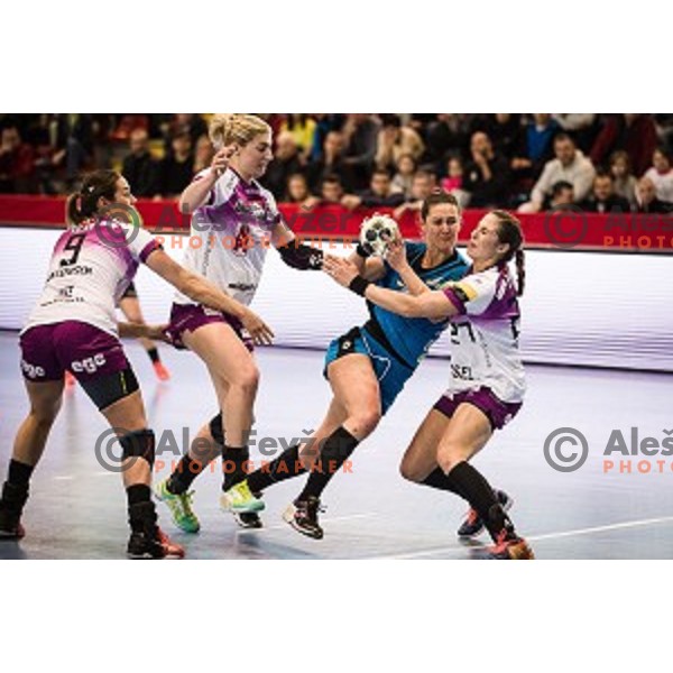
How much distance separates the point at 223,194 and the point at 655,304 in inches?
247

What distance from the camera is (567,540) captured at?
836 centimetres

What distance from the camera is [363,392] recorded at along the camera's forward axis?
7.98 meters

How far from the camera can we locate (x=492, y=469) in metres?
10.2

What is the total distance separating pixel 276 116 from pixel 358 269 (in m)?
8.74

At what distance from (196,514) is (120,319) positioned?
532 cm

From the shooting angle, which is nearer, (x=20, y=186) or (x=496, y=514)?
(x=496, y=514)

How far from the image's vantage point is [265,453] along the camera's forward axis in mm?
10531

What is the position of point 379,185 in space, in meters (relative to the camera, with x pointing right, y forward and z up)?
(0.38, 15.59, 1.33)

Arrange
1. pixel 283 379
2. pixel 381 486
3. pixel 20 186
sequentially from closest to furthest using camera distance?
pixel 381 486 < pixel 283 379 < pixel 20 186

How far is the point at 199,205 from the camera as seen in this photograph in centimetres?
835

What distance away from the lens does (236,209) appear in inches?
333

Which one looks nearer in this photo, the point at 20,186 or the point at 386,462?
the point at 386,462

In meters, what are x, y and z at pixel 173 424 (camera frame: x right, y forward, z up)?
(-1.06, 11.48, -0.57)

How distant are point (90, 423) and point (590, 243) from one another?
4.67m

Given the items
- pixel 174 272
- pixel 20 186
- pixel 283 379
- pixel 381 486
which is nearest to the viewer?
pixel 174 272

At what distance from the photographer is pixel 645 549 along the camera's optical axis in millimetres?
8211

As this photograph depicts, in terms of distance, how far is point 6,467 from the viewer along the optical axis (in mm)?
9781

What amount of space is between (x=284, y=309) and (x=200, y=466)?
5.88 meters

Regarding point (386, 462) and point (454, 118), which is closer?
point (386, 462)

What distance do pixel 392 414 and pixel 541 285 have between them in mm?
2280

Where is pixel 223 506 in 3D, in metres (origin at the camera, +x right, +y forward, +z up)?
(-0.54, 8.52, -0.82)

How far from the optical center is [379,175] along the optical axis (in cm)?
1565
